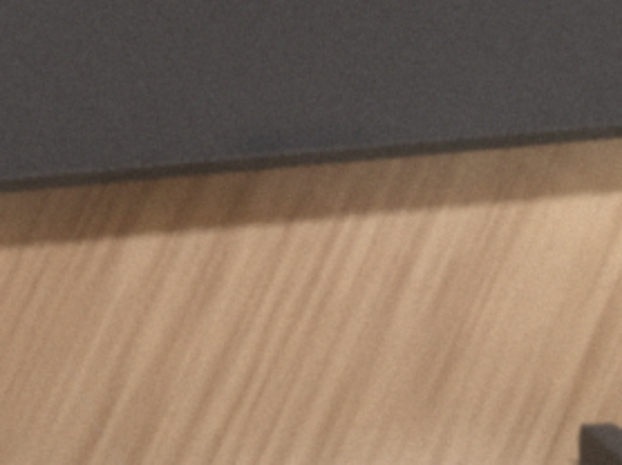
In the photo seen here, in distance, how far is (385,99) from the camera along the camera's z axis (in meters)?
0.126

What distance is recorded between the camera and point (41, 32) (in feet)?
0.413

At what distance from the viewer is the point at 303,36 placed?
0.413 ft

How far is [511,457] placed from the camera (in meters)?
0.136

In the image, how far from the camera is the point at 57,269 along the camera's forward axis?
0.444 feet

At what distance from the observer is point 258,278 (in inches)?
5.33

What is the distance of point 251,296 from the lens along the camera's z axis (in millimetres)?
135

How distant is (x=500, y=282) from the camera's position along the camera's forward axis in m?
0.135
